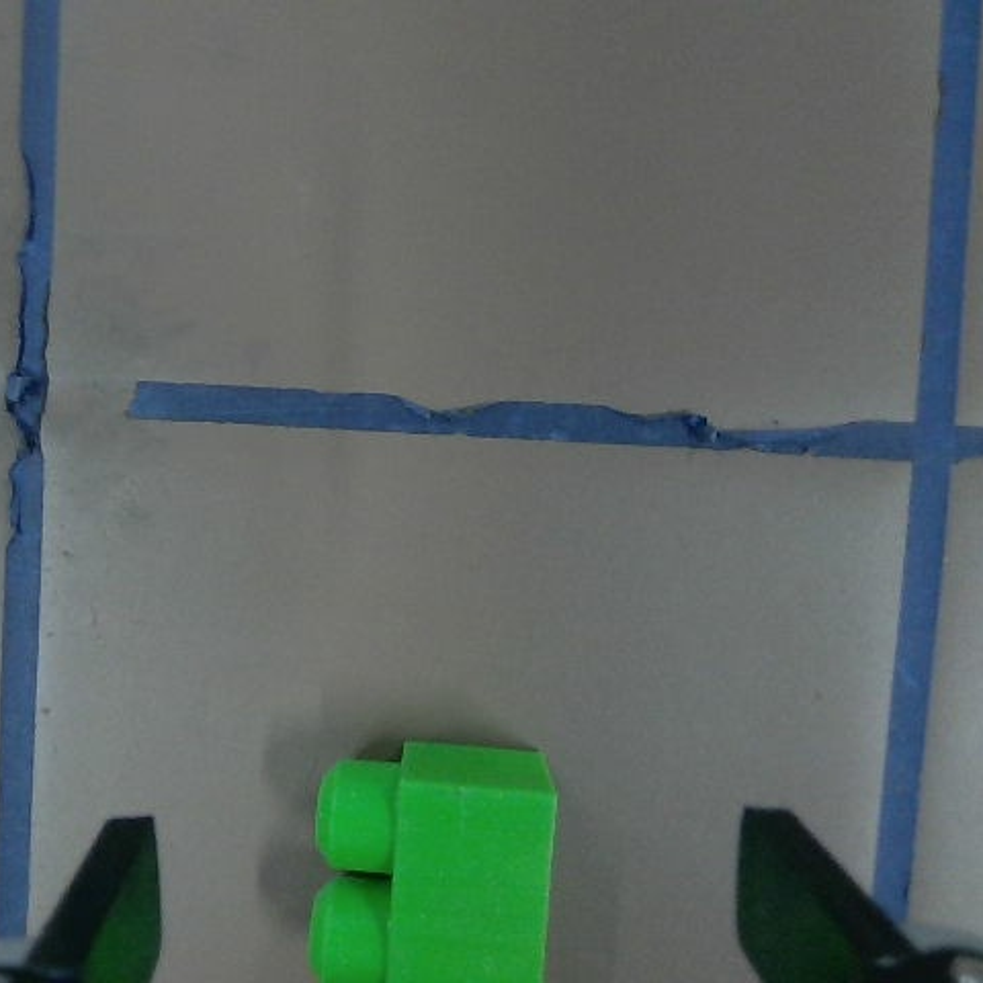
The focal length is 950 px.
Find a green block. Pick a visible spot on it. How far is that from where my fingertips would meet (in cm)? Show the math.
Where the fingertips would meet: pixel (442, 834), depth: about 16.0 cm
Green block: pixel (447, 828), depth: about 22.7 cm
Ahead = object depth - fingertip depth = 22.7 - 16.0 = 6.7 cm
Right of the fingertips: about 0.6 cm
Down from the fingertips: about 2.3 cm
Straight-line distance = sqrt(ahead^2 + right^2 + down^2) = sqrt(6.7^2 + 0.6^2 + 2.3^2) = 7.1 cm
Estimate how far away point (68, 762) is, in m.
0.266
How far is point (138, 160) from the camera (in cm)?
25.4
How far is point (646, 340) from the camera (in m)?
0.251
